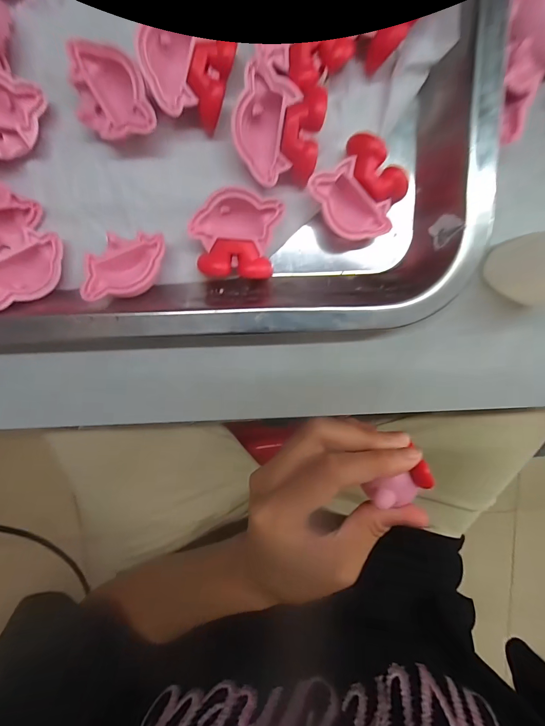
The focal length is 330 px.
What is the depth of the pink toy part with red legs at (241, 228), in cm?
13.4
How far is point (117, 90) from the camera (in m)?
0.117
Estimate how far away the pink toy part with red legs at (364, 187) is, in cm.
13.4
